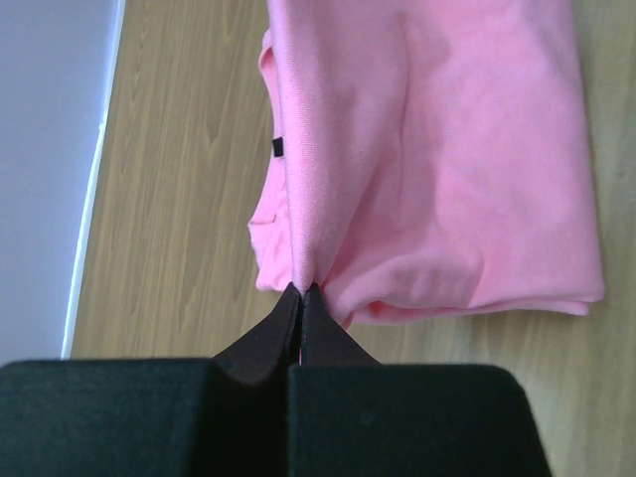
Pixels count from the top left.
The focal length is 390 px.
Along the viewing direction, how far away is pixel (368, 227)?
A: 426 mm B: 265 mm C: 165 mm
C
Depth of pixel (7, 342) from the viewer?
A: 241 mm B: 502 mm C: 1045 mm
B
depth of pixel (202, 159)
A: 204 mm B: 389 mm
B
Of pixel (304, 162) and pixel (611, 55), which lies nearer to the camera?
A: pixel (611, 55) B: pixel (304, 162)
B
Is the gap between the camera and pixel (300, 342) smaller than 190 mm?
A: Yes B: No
A
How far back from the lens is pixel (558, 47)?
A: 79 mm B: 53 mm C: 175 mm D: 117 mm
C
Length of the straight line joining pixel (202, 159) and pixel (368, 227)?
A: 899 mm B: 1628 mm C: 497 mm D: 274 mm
D
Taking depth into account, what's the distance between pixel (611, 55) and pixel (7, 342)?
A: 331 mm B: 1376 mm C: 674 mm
C
